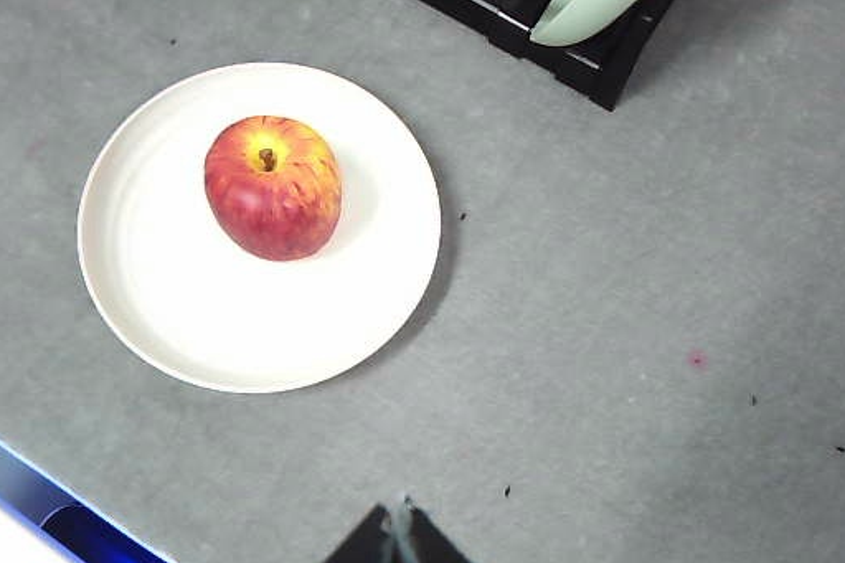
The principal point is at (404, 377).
What are the coordinates, in metres, of the apple in a camera-centered frame with axes x right, y down, z forward? -0.066, -0.102, 0.369
